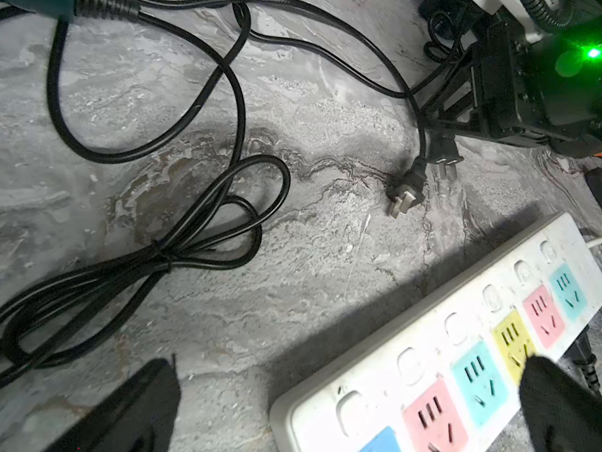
Question: Does pixel [457, 225] appear closer to the camera than pixel [171, 54] in this picture?
Options: No | Yes
Answer: No

Question: Depth check: which is nearer the camera, pixel [292, 215] or pixel [203, 430]?
Options: pixel [203, 430] | pixel [292, 215]
Answer: pixel [203, 430]

Question: How far would I have to move to get from pixel [283, 355] to the power strip seen at [407, 366] in a straight line?
Options: 14 centimeters | 7 centimeters | 10 centimeters | 5 centimeters
Answer: 7 centimeters

Question: distance camera the power strip seen at [407, 366]
Options: 21 centimeters | 39 centimeters
Answer: 21 centimeters

Question: does the camera sit more than 40 centimeters from pixel [579, 95]
Options: Yes | No
Answer: No

Question: From the camera, how far is pixel [283, 355]?
Options: 21 centimeters | 46 centimeters | 5 centimeters | 10 centimeters
Answer: 21 centimeters

